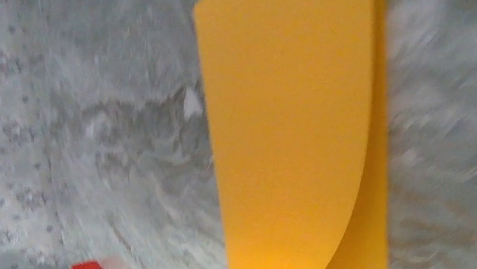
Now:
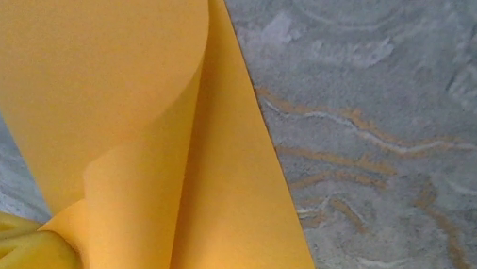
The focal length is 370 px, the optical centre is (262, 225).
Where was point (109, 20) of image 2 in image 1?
[304, 138]
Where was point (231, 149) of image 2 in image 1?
[374, 218]
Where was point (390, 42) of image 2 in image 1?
[475, 170]
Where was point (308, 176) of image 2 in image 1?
[423, 238]
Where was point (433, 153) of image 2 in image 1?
out of view
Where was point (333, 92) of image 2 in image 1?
[441, 192]
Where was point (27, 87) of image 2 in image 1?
[235, 167]
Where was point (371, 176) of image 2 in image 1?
[463, 242]
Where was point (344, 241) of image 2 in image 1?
out of view
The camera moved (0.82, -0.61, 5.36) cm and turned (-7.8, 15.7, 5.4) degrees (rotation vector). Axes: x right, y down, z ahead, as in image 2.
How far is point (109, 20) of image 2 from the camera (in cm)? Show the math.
Match in image 1: (304, 138)
Lens distortion: small
Corrected for the turn = (304, 138) rotated by (7.8, -15.7, -5.4) degrees = (190, 82)
Parallax in x = 190 - 109 = 81 px
Pixels from centre = 190 - 262 = -72 px
Depth = (focal length · move right - pixels from centre · move ahead) / parallax = (370 · 0.82 - (-72) · 5.36) / 81 = (303.4 - (-385.92)) / 81 = 689.32 / 81 = 8.5 cm
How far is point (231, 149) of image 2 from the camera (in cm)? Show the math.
Match in image 1: (374, 218)
Lens distortion: small
Corrected for the turn = (374, 218) rotated by (7.8, -15.7, -5.4) degrees = (267, 163)
Parallax in x = 267 - 231 = 36 px
Pixels from centre = 267 - 262 = 5 px
Depth = (focal length · move right - pixels from centre · move ahead) / parallax = (370 · 0.82 - 5 · 5.36) / 36 = (303.4 - 26.8) / 36 = 276.6 / 36 = 7.7 cm
